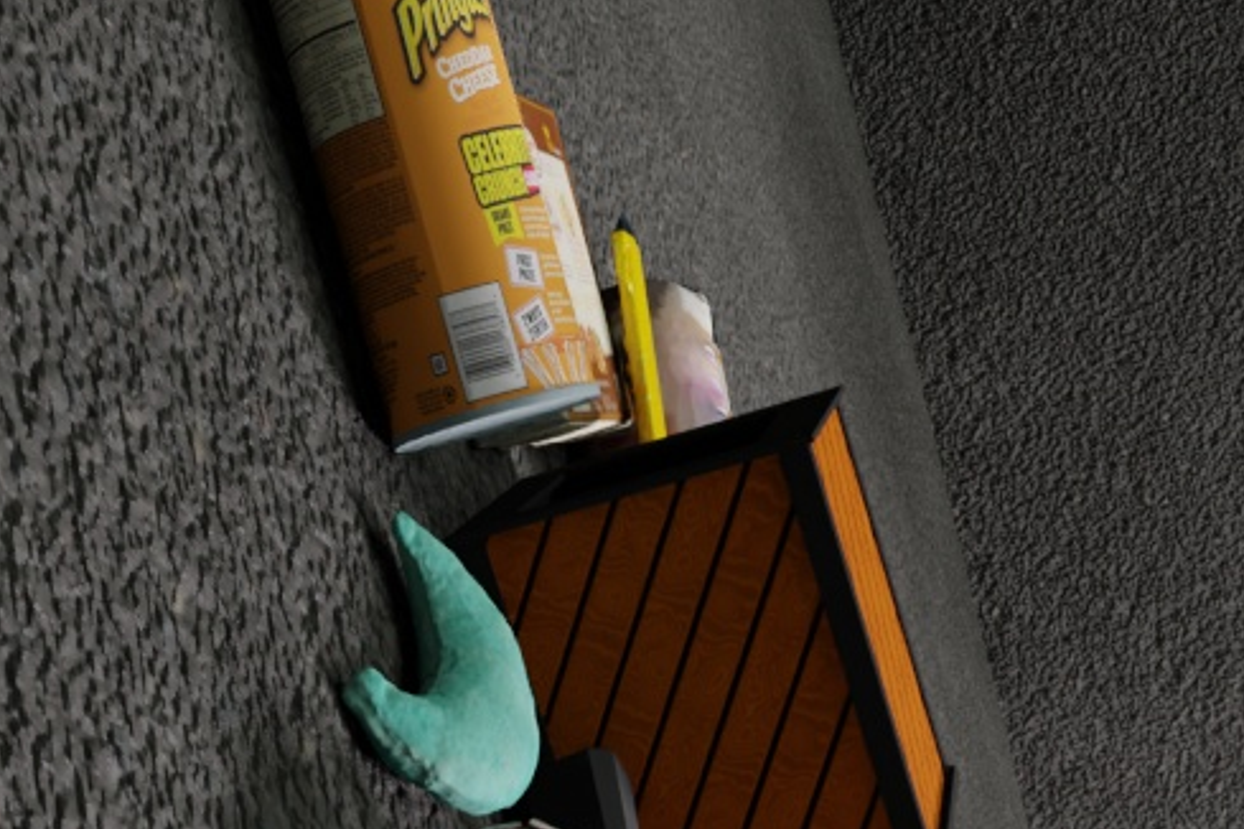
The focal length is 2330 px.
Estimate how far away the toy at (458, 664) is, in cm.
75.4
